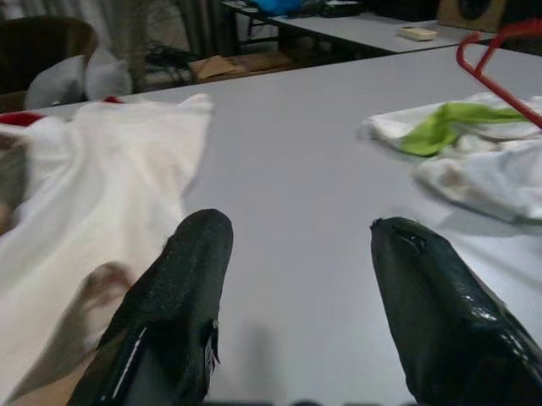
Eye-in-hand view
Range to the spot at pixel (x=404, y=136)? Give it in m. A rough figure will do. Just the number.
0.36
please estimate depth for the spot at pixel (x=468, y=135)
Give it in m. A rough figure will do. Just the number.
0.33
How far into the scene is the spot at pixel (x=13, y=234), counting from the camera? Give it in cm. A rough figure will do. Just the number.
22
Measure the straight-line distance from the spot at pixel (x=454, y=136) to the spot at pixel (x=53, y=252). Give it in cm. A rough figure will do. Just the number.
37
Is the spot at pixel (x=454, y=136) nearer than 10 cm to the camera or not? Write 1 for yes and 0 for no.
0
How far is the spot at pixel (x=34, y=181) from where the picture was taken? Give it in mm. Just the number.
257
